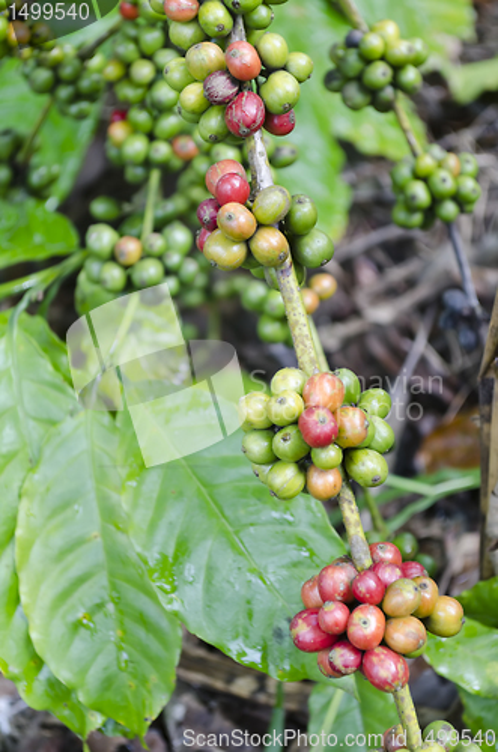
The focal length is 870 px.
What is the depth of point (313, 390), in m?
0.26
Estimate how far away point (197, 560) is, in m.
0.32
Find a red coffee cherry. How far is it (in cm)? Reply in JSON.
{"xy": [309, 632], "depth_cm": 25.7}
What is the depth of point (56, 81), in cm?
40.2
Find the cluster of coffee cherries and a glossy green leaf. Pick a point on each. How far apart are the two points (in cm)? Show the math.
Cluster of coffee cherries: pixel (372, 617), depth ≈ 24.8 cm
Glossy green leaf: pixel (92, 579), depth ≈ 34.2 cm
Difference across the image ≈ 9.7 cm
Depth difference = 34.2 - 24.8 = 9.4 cm
Straight-line distance = √(difference across the image² + depth difference²) = √(9.7² + 9.4²) = 13.5 cm
